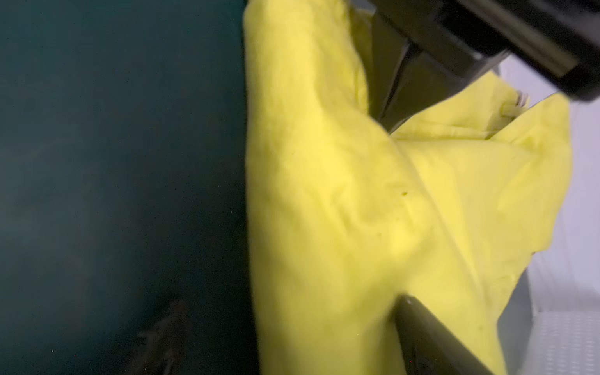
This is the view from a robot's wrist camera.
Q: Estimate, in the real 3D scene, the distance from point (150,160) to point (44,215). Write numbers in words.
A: three centimetres
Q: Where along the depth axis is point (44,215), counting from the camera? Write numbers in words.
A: seven centimetres
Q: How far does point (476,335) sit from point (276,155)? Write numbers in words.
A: eleven centimetres
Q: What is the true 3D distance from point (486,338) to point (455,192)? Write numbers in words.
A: ten centimetres
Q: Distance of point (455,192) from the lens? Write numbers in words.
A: twenty centimetres
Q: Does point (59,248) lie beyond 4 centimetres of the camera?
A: yes
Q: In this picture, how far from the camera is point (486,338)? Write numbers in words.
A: twelve centimetres
